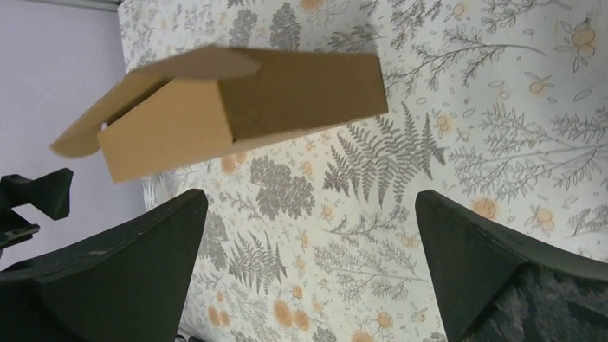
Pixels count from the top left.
Query: Looking at the cardboard at (221, 100), how wide is it? Measure in centimetres.
Result: A grasp on the cardboard at (221, 100) requires a jaw opening of about 7.0 cm.
Query: How long would the cardboard at (221, 100) be if I held it up to a ruler? Measure in centimetres.
Result: A ruler laid along the cardboard at (221, 100) would read about 34.2 cm.
